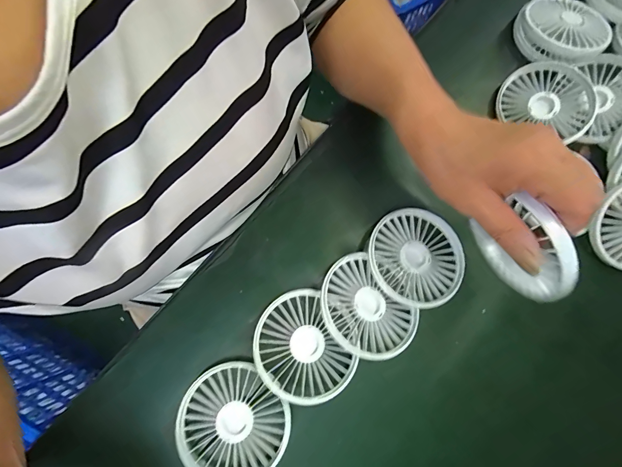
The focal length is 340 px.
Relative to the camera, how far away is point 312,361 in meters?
0.29

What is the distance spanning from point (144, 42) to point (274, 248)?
19.1cm

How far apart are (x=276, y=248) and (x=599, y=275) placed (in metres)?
0.31

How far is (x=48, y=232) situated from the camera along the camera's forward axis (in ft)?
0.60

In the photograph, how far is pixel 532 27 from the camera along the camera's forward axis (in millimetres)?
339

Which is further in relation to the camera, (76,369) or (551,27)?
(76,369)

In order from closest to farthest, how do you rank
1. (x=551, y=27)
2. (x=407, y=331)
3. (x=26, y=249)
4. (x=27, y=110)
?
(x=27, y=110) < (x=26, y=249) < (x=407, y=331) < (x=551, y=27)

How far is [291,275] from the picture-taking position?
12.12 inches

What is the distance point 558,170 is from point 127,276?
279 mm

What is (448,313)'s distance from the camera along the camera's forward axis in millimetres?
318

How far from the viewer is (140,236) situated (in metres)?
0.22

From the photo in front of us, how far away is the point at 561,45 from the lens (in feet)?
1.08

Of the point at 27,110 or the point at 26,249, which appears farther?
the point at 26,249

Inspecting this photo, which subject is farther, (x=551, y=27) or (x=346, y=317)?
(x=551, y=27)

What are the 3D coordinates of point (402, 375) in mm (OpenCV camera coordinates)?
(84, 132, 315)

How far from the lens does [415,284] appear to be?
303 millimetres

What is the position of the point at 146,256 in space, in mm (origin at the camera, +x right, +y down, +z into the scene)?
(-116, 17, 240)

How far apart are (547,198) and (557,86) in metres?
0.25

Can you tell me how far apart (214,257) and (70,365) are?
788 millimetres

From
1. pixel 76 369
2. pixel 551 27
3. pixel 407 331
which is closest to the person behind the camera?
pixel 407 331

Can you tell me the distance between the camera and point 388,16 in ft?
0.95

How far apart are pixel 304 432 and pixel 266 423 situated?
6.1cm

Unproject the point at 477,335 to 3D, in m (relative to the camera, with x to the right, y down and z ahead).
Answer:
(0.153, 0.094, 0.312)
